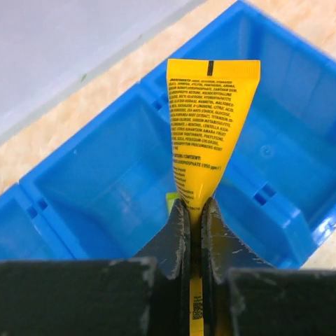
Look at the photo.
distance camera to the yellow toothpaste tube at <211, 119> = 13 cm
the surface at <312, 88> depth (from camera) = 32 cm
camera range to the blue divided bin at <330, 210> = 29 cm
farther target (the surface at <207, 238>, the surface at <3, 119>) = the surface at <3, 119>
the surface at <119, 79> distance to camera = 46 cm
